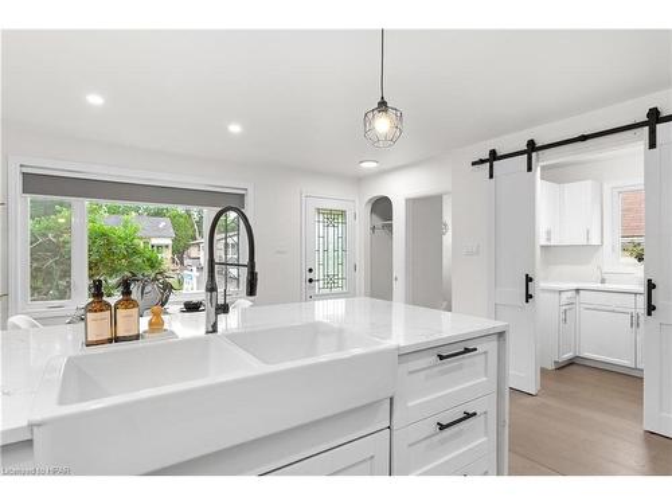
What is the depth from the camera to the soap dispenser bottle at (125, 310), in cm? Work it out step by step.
Opposite edges: (126, 277), (127, 341)
Real size across the view: about 21.3 cm
Size in pixels = sqrt((127 - 126)^2 + (341 - 277)^2) = 64 px
Focal length: about 370 px
Distance from the camera = focal length * real size / size in pixels = 370 * 21.3 / 64 = 123.1 cm
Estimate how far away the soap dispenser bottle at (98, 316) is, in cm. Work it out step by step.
Opposite edges: (99, 279), (98, 345)
Real size across the view: about 21.3 cm
Size in pixels = sqrt((99 - 98)^2 + (345 - 279)^2) = 66 px
Distance from the camera = focal length * real size / size in pixels = 370 * 21.3 / 66 = 119.4 cm
